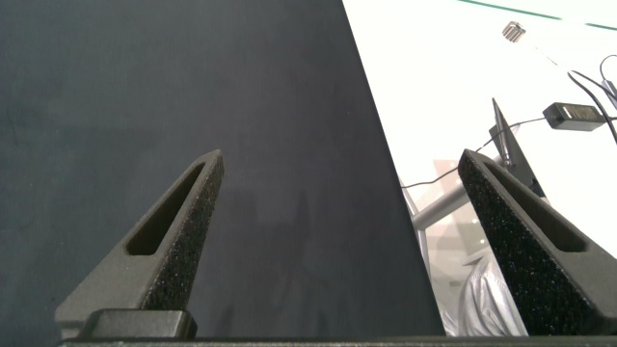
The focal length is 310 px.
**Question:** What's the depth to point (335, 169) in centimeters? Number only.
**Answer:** 44.2

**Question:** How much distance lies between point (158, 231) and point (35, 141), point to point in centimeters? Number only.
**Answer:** 39.4

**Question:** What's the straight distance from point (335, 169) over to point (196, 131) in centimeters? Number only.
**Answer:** 19.6

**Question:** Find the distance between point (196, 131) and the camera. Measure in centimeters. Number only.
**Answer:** 41.7

